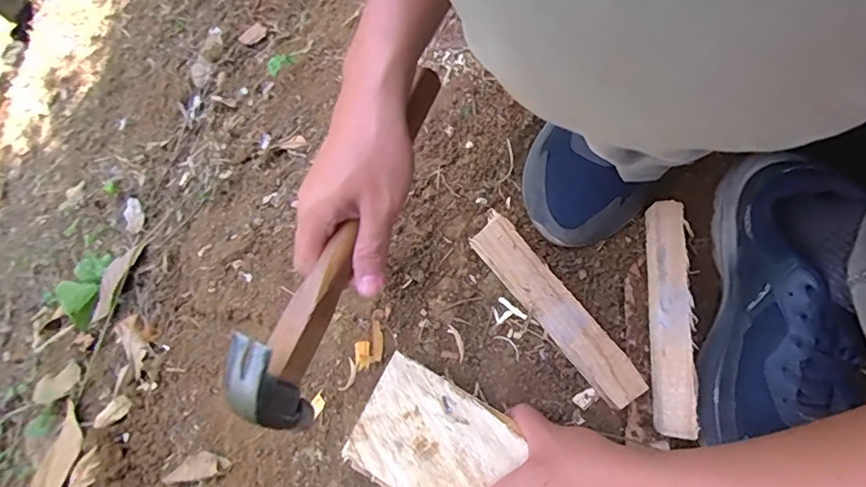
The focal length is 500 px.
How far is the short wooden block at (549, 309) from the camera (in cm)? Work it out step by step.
Opposite edges: (484, 226), (634, 400)
Actual size across the line of sight ≈ 20.4 cm
Size in the image = √((634 - 484)² + (400 - 226)²) = 230 px
Distance = focal length · actual size / size in the image = 500 · 20.4 / 230 = 44.3 cm
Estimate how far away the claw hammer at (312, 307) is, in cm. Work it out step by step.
Opposite edges: (421, 67), (282, 430)
Actual size across the line of sight ≈ 27.2 cm
Size in the image = √((421 - 282)² + (430 - 67)²) = 389 px
Distance = focal length · actual size / size in the image = 500 · 27.2 / 389 = 35.0 cm
